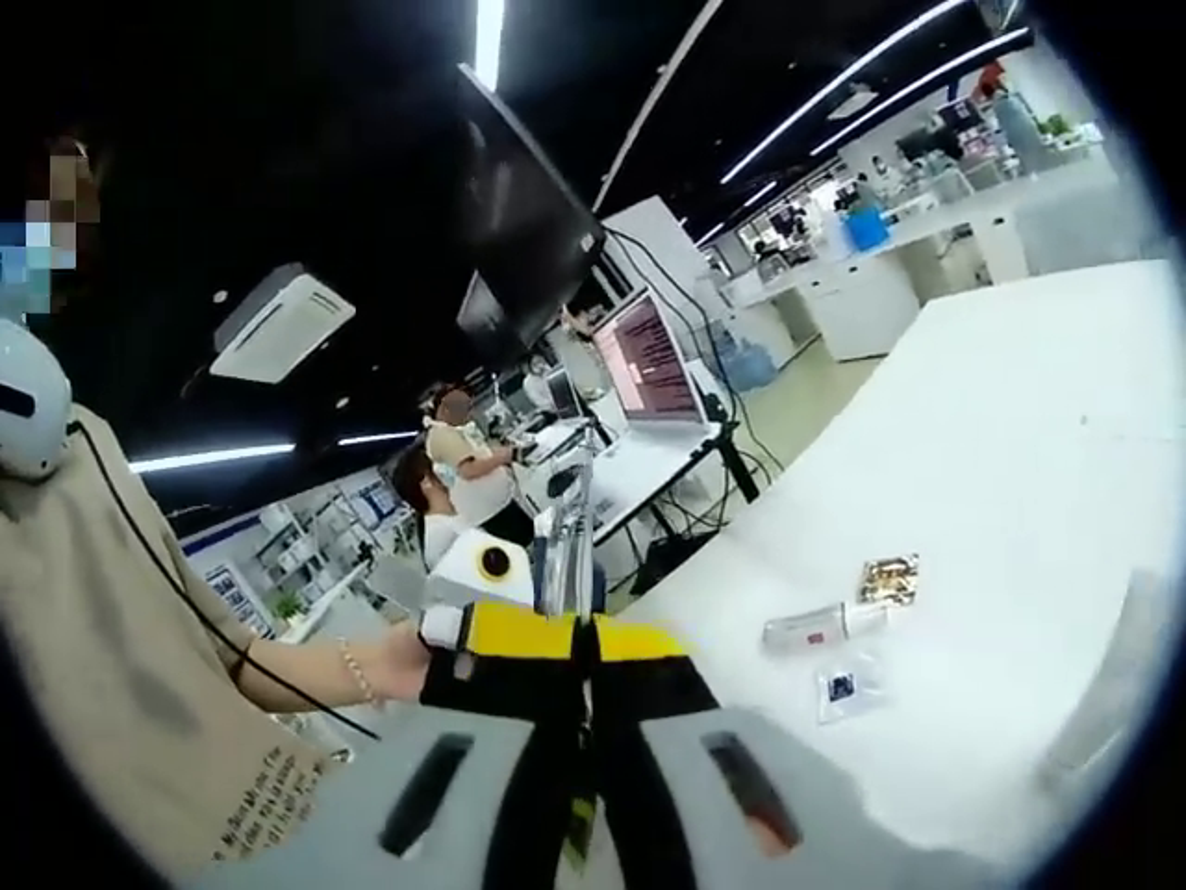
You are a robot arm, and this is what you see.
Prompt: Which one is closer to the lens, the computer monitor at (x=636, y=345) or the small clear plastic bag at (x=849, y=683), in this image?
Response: the small clear plastic bag

